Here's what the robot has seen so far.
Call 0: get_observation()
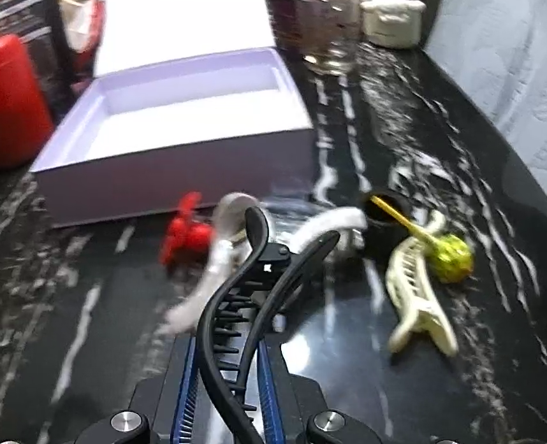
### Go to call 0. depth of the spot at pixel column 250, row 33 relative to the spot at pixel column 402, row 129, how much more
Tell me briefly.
Depth difference is 5.9 cm.

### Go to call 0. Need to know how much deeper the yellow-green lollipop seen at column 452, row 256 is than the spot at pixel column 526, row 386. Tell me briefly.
4.7 cm farther.

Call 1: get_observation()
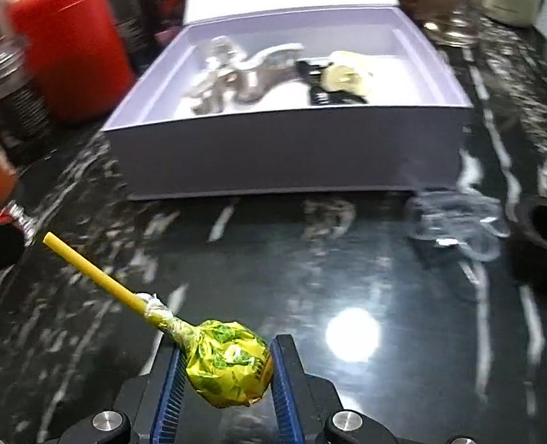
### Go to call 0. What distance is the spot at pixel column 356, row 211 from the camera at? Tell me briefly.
Around 23.1 cm.

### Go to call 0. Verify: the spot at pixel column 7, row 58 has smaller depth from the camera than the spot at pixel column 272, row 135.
no

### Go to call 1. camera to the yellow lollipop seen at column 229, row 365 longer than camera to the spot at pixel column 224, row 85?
no

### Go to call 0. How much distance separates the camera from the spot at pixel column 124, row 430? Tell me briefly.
Maybe 6.8 cm.

